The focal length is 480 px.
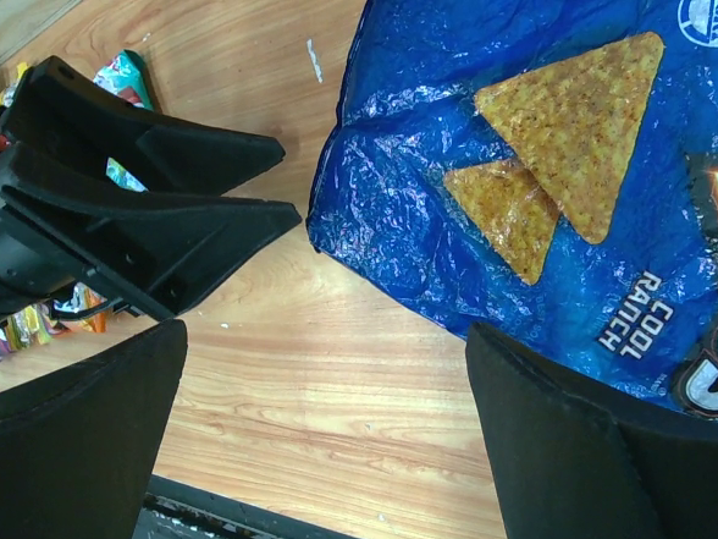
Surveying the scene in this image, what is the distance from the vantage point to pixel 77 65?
38.9 centimetres

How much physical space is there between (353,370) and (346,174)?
0.394ft

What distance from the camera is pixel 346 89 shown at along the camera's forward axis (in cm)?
23.3

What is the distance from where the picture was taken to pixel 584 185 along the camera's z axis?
189 mm

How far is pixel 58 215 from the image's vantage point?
0.181m

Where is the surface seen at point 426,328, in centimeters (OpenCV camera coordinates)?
(3.6, 3.2, 25.8)

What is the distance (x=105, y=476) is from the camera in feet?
0.325

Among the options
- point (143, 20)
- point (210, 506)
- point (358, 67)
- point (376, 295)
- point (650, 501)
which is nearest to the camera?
point (650, 501)

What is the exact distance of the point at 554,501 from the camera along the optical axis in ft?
0.296

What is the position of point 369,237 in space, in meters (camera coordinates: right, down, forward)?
(0.005, -0.016, 0.237)

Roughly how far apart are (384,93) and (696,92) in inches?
4.67

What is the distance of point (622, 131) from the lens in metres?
0.180

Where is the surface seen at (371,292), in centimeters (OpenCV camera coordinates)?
(0.7, 1.3, 27.3)

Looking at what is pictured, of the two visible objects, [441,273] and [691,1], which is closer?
[691,1]

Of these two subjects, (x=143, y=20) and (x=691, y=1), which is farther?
(x=143, y=20)

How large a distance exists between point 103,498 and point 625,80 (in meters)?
0.208

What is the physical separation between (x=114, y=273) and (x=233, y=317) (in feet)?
0.458

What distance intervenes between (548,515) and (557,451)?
0.014 m

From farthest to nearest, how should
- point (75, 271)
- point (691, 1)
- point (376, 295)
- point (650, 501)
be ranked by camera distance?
point (376, 295) → point (75, 271) → point (691, 1) → point (650, 501)

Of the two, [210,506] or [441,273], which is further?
[210,506]

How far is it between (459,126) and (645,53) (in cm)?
6.9

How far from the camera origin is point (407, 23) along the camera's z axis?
206 millimetres

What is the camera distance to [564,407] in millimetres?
86
